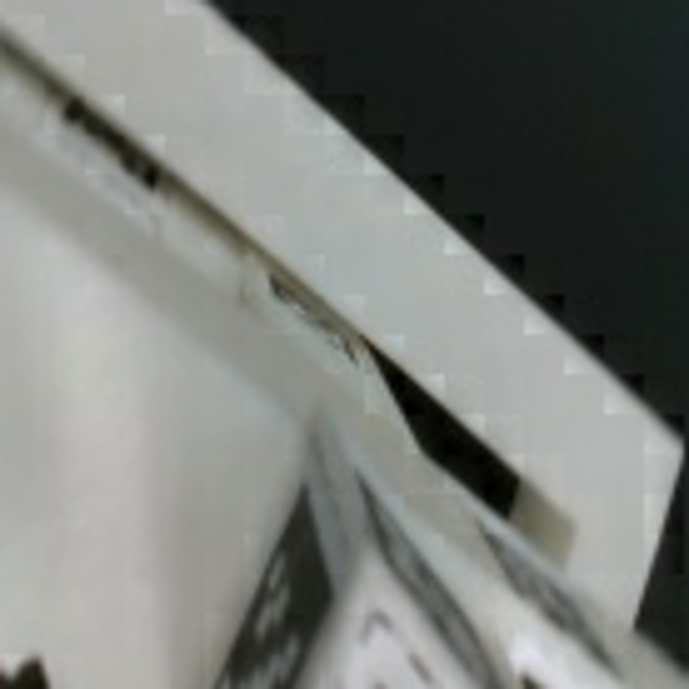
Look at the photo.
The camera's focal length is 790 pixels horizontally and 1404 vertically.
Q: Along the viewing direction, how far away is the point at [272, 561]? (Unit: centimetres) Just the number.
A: 9.5
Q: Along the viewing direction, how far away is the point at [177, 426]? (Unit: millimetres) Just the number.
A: 96
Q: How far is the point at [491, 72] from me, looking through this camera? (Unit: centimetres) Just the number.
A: 19.9
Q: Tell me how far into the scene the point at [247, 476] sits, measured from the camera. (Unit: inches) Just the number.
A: 3.9
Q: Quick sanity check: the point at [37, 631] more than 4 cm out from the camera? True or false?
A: True.
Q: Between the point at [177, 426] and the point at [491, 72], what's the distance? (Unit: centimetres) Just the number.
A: 12.6
